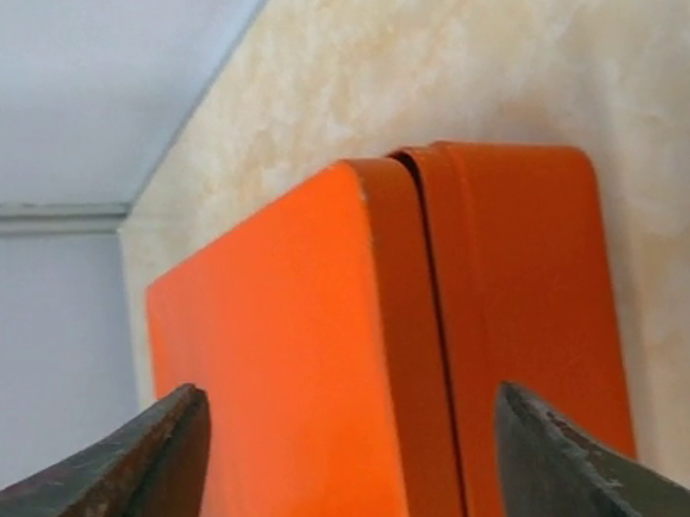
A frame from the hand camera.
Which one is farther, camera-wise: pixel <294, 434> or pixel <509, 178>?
Pixel <294, 434> sits farther back.
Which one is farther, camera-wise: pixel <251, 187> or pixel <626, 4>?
Pixel <251, 187> sits farther back.
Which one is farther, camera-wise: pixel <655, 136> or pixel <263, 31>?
Pixel <263, 31> sits farther back.
